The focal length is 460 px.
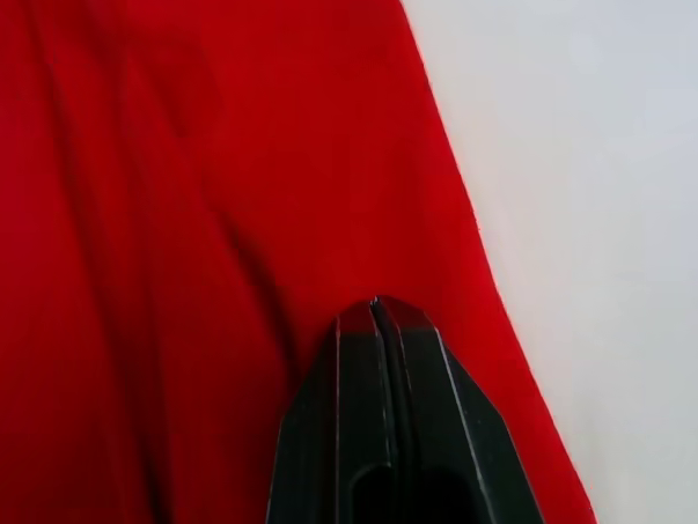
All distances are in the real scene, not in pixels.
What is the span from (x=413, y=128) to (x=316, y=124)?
2.4 centimetres

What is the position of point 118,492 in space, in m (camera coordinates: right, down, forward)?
(-0.039, 0.039, 0.077)

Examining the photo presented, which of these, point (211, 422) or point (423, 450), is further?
point (211, 422)

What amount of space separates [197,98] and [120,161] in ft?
0.073

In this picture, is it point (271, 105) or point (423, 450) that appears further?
point (271, 105)

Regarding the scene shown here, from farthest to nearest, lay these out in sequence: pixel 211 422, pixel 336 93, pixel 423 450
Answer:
pixel 336 93, pixel 211 422, pixel 423 450

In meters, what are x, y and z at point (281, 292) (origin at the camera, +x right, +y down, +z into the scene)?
(-0.013, 0.006, 0.091)

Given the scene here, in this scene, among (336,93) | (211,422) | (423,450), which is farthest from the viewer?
(336,93)

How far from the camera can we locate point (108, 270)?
9.1 centimetres

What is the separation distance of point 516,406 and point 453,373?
35mm

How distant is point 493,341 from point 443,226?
0.091 feet

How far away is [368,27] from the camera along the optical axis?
0.120m

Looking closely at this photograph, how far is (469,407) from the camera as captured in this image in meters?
0.061

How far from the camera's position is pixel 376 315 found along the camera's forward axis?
7.9 cm

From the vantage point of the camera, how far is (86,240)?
9.3 cm

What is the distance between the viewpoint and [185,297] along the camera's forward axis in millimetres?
88

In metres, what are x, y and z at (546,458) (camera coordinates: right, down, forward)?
(0.039, 0.039, 0.089)

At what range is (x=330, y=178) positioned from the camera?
104 mm

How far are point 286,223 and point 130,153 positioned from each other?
0.122 ft

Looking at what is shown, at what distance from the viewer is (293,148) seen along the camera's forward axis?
0.344 ft

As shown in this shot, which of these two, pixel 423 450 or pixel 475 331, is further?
pixel 475 331

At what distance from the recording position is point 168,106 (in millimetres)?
102
